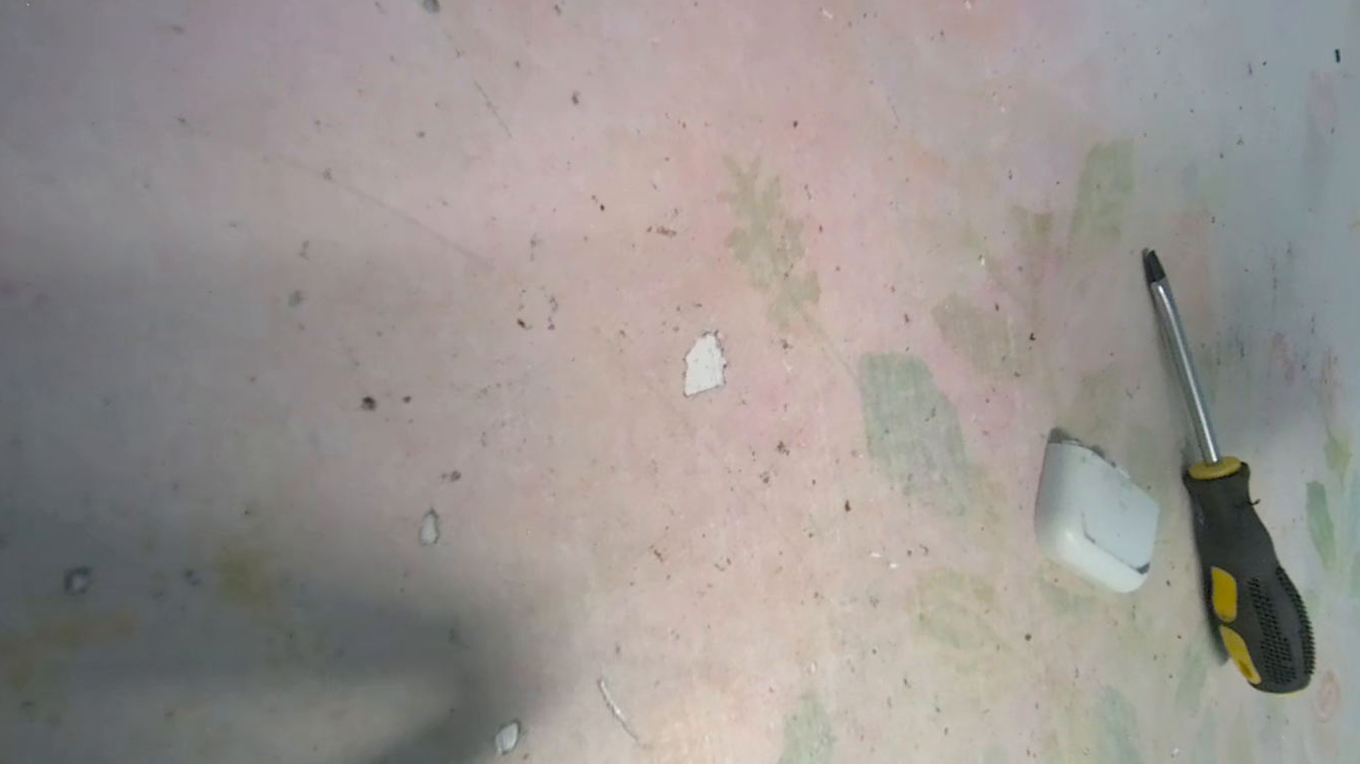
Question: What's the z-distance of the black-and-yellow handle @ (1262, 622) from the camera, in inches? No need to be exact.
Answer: 9 in

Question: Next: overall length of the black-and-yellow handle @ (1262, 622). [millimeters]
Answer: 83 mm

